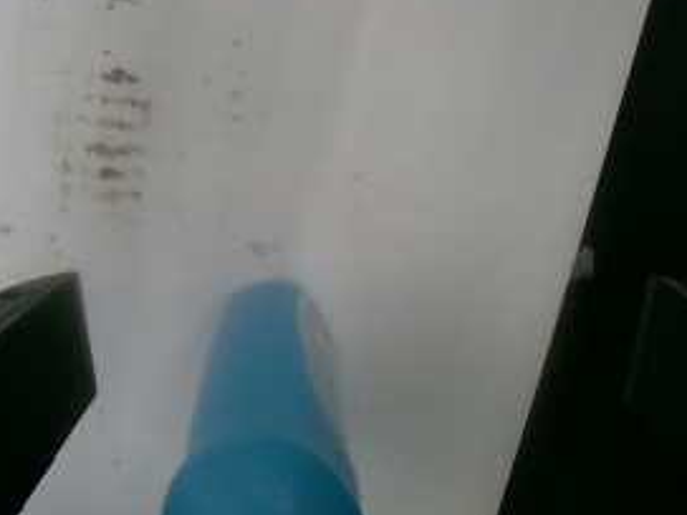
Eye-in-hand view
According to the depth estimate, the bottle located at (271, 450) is 0.132 meters from the camera.
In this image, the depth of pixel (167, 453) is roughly 0.293 meters.
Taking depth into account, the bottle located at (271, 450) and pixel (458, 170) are 0.185 meters apart.
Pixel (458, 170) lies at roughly 0.276 meters from the camera.
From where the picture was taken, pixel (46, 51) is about 0.245 meters away.
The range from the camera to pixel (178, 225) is 0.268 meters.
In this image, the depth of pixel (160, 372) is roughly 0.283 meters.
